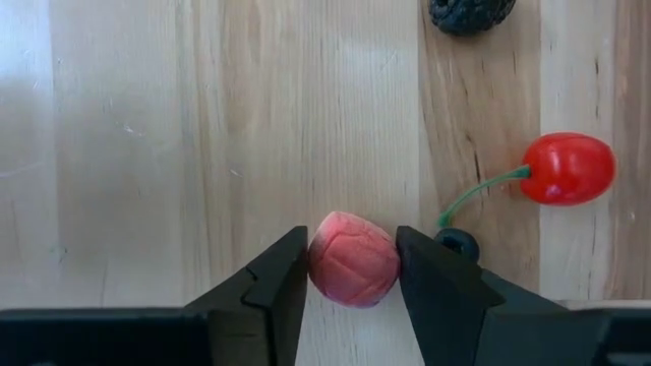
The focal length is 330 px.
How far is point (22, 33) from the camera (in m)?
0.12
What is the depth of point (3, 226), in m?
0.12
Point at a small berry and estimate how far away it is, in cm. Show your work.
Location: (353, 258)
Endpoints: (312, 241), (394, 282)
Span in the image = √((394 − 312)² + (282 − 241)²) = 92 px
Physical span ≈ 2.7 cm
Depth = focal length × physical span ÷ span in the image = 330 × 2.7 ÷ 92 = 9.7 cm
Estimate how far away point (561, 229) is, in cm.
11.8
